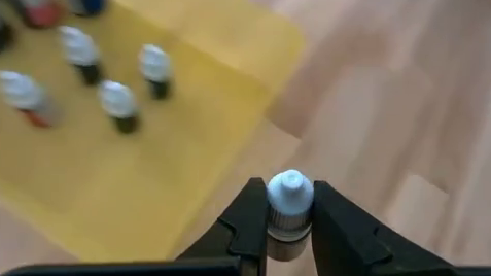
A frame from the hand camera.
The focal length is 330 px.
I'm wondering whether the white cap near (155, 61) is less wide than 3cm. yes
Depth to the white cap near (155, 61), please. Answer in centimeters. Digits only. 22.6
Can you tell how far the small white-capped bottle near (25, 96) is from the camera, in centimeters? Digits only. 20.4
